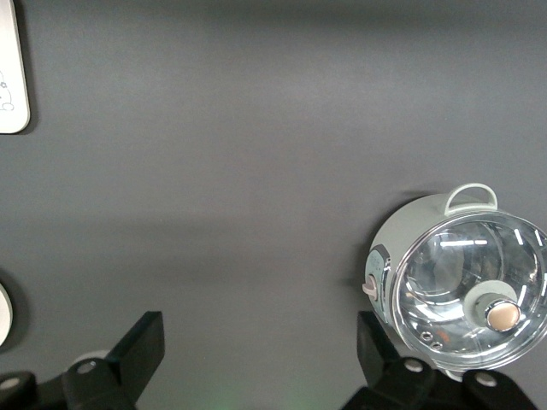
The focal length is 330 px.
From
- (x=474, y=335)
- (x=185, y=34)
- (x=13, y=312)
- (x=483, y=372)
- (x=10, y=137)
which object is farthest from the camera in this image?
(x=13, y=312)

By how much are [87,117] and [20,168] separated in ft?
0.49

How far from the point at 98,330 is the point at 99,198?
253mm

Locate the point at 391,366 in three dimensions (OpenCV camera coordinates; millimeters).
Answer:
(39, 53, 109)

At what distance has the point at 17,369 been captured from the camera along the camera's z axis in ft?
2.07

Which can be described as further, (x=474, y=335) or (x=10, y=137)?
(x=10, y=137)

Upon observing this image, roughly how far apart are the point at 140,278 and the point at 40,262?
18.0 centimetres

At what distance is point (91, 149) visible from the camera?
543 mm

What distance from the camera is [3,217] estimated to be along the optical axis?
56.8 cm

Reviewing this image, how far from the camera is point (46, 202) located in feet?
1.84

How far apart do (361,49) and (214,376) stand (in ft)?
2.09

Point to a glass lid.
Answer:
(461, 295)

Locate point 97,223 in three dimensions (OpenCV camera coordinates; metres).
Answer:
(-0.310, 0.030, 0.570)

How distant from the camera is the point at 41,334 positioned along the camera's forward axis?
2.019 feet

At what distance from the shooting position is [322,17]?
50.2 cm

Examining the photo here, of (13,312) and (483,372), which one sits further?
(13,312)

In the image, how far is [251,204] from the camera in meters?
0.56

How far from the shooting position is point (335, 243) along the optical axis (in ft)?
1.90
